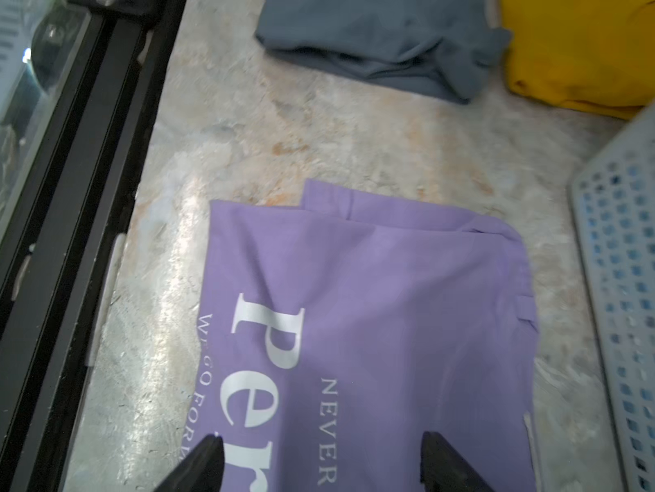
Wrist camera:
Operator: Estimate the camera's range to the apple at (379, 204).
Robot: Not in this picture
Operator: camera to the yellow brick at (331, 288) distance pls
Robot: Not in the image
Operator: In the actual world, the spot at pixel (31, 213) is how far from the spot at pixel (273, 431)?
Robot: 19.9 centimeters
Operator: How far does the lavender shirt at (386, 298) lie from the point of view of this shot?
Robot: 19.3 centimeters
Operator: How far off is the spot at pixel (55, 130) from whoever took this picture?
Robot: 17.6 centimeters
